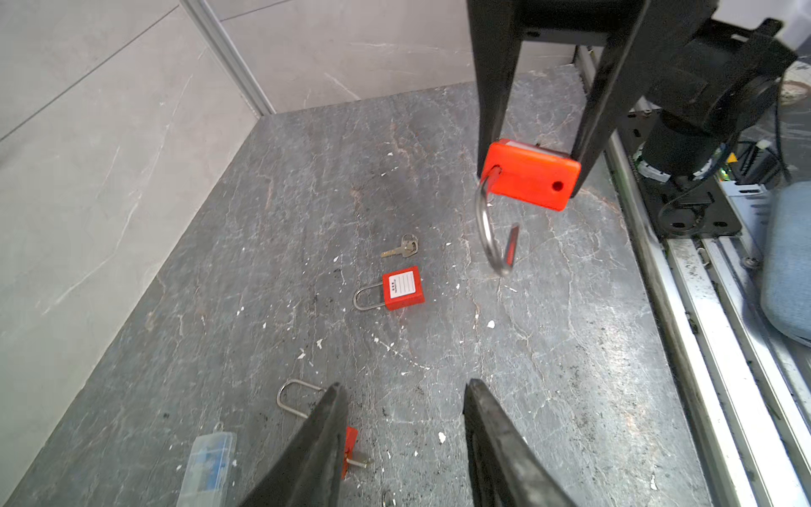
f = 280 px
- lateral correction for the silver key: right
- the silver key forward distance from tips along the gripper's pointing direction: 28.1 centimeters
